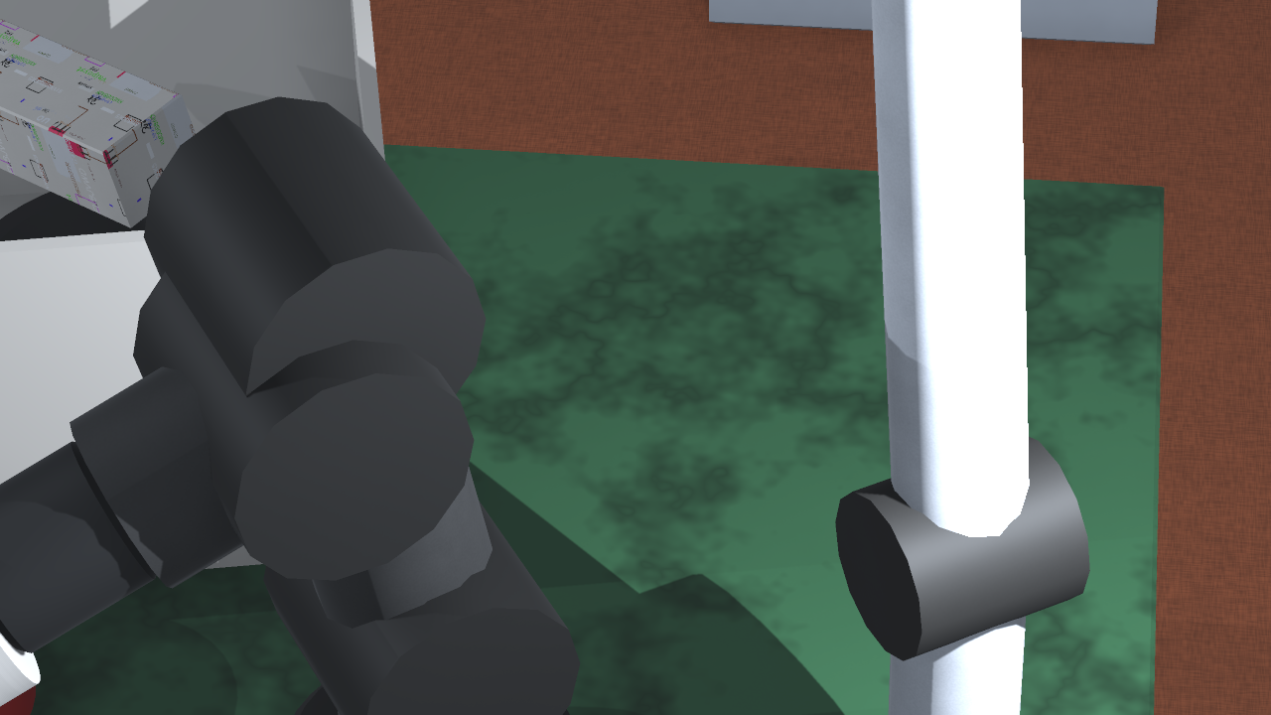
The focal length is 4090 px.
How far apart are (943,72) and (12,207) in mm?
671

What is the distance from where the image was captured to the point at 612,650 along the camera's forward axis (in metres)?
1.608

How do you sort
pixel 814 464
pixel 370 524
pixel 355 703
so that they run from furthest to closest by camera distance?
pixel 814 464 → pixel 355 703 → pixel 370 524

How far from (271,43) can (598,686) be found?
364 mm

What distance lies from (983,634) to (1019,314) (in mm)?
126

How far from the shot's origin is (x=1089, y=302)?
1.767 metres

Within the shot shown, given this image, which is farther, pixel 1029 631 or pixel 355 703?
pixel 1029 631

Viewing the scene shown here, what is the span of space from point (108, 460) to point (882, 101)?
0.912ft

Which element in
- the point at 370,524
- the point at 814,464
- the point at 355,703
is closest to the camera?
the point at 370,524

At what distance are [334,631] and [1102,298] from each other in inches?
18.18

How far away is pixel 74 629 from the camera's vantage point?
63.88 inches

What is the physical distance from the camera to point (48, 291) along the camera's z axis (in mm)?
1548

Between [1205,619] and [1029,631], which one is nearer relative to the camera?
[1029,631]

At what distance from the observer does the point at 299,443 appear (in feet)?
4.303

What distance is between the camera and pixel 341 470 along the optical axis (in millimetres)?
1327

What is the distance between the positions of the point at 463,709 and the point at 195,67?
450 millimetres

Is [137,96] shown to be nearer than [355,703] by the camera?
No

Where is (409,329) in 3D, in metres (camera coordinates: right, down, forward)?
(-0.074, -0.009, 1.330)

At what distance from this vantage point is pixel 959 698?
4.645 ft

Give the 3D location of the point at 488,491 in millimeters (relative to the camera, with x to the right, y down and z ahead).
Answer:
(-61, 55, 1681)

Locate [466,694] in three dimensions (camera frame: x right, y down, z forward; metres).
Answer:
(-0.060, 0.119, 1.446)

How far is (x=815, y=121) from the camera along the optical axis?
3220 mm

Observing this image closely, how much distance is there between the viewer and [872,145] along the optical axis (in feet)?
10.484
